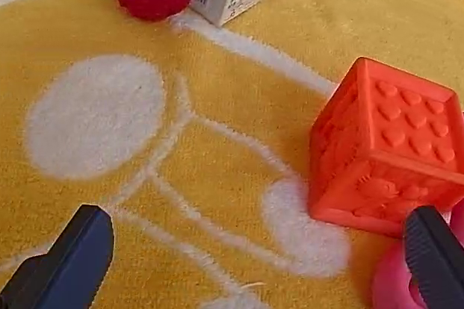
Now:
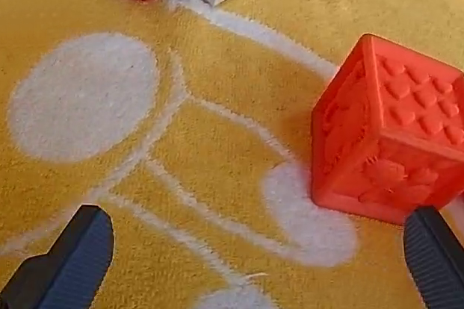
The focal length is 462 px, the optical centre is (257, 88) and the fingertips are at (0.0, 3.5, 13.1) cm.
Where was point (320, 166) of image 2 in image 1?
[317, 181]
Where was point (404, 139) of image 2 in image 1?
[393, 159]
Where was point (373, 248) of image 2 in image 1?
[364, 260]
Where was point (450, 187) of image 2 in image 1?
[439, 203]
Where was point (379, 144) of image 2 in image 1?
[370, 164]
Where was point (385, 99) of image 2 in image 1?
[377, 121]
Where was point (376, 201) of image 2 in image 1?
[370, 215]
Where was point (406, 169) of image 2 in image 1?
[397, 186]
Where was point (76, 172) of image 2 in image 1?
[88, 188]
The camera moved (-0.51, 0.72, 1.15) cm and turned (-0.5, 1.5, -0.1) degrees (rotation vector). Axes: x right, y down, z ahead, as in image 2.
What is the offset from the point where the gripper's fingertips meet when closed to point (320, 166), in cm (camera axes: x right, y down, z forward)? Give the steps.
In image 1: (317, 181)
Lens distortion: too large to triangulate
Estimated depth ≈ 18.8 cm
Right of the camera = (x − centre x) × depth ÷ focal length = (320 − 257) × 18.8 ÷ 462 = 2.6 cm
Down from the camera = (y − centre y) × depth ÷ focal length = (166 − 88) × 18.8 ÷ 462 = 3.2 cm
Offset = (right, down, depth) − fingertips = (2.6, 3.2, 18.8) − (0.0, 3.5, 13.1) = (2.6, -0.3, 5.7) cm
Between the fingers? no
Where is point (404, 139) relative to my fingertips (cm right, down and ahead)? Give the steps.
In image 1: (393, 159)
Lens distortion: small
Without the rotation = (393, 159) rotated by (0.5, -1.5, 0.1) degrees = (380, 155)
Disparity in x = 380 − 404 = -24 px
Pixels from centre = 380 − 257 = 123 px
Depth = (focal length × move right − pixels from centre × move ahead) ÷ disparity = (462 × (-0.51) − 123 × 1.15) ÷ (-24) = (-235.62 − 141.45) ÷ (-24) = -377.07 ÷ (-24) = 15.7 cm
Right of the camera ≈ 5.2 cm
Down from the camera ≈ 1.8 cm
Offset = (right, down, depth) − fingertips = (5.2, 1.8, 15.7) − (0.0, 3.5, 13.1) = (5.2, -1.7, 2.6) cm
Between the fingers? no
